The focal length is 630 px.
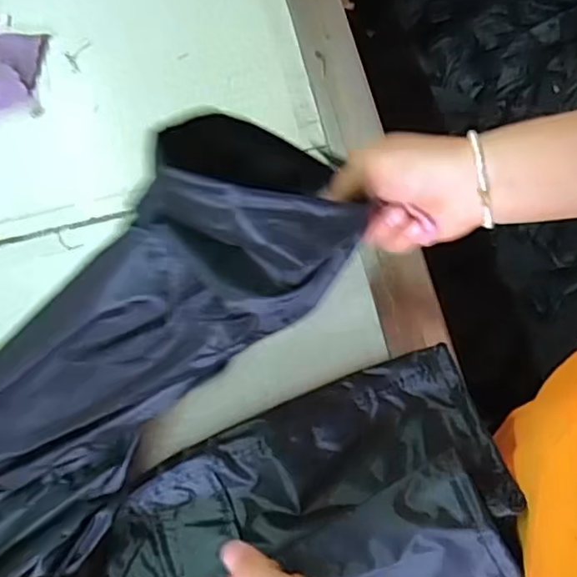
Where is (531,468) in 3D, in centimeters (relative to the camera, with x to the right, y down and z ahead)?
(17.2, 12.7, 42.3)

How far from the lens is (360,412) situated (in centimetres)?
45.2

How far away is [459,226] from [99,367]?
237 millimetres

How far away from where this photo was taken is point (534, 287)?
748 mm

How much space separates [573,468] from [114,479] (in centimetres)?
30.4

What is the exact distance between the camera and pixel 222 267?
1.148 feet

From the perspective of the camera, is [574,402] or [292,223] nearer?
[292,223]

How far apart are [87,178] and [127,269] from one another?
267 mm

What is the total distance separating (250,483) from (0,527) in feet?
0.553

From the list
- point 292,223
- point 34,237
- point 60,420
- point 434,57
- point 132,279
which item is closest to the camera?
point 292,223

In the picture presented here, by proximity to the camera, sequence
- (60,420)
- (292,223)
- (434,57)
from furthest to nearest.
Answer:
(434,57), (60,420), (292,223)

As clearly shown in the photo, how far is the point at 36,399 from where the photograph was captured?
0.409 m

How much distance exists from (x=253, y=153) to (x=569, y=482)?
0.930 ft

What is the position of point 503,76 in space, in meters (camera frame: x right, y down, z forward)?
(0.302, -0.297, 0.853)

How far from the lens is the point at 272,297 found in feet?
1.139

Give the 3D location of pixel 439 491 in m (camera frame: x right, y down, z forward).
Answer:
(0.099, 0.132, 0.397)

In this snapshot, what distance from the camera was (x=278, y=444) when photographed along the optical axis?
44.5 cm

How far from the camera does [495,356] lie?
0.799 metres

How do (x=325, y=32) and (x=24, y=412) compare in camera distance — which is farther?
(x=325, y=32)

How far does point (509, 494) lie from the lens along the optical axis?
42.0 centimetres

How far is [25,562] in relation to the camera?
0.437 metres

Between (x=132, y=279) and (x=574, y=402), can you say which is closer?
(x=132, y=279)

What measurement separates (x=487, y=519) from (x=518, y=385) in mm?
476
